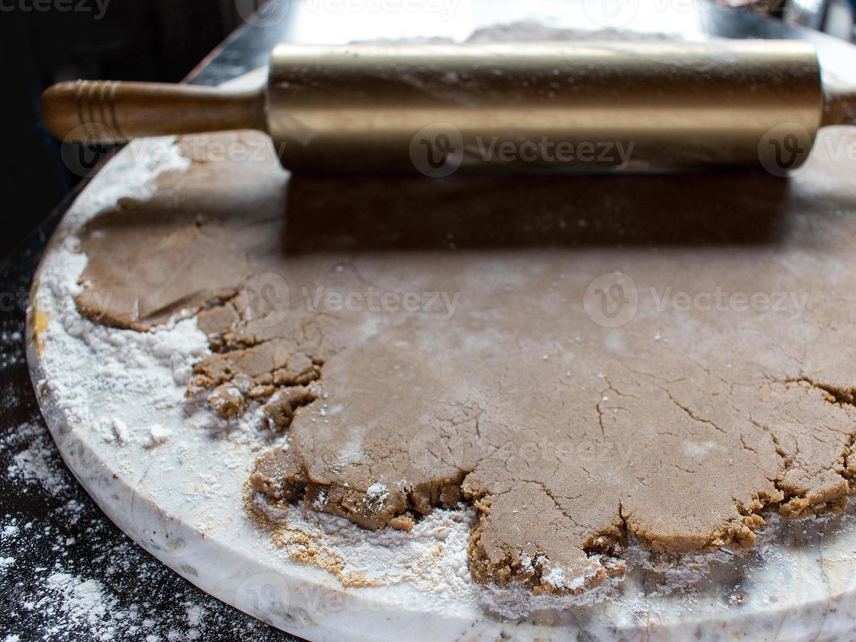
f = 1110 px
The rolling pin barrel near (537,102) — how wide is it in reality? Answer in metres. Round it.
0.05 metres
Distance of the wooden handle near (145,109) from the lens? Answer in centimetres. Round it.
51 centimetres
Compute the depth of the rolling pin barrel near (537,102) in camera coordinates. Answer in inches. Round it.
20 inches
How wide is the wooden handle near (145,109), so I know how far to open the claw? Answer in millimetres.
25 millimetres
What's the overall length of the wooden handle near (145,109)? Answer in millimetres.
104 millimetres
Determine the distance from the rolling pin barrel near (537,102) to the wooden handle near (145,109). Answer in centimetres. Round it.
18 centimetres
